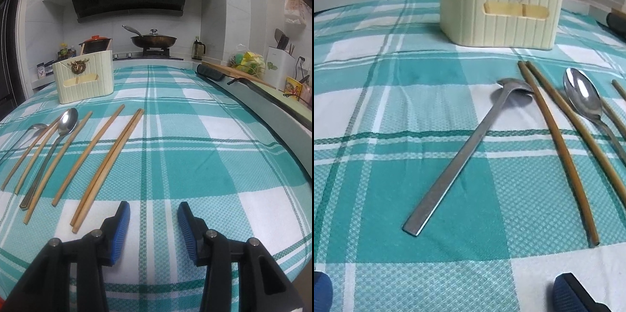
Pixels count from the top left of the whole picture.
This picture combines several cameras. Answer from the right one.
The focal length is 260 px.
please estimate depth for the point at (445,249)
A: 56 mm B: 27 mm C: 235 mm D: 115 mm
D
Which one is deeper in the image, the tablecloth at (360,184) or the shiny spoon at (584,95)?
A: the shiny spoon B: the tablecloth
A
Is the point at (538,305) at less than 150 mm from the camera?
A: No B: Yes
B
Farther one, the point at (413,169) or the point at (615,284)?
A: the point at (615,284) B: the point at (413,169)
B
Which is the closer of the two, the point at (334,80) or the point at (486,271)?
A: the point at (334,80) B: the point at (486,271)
B
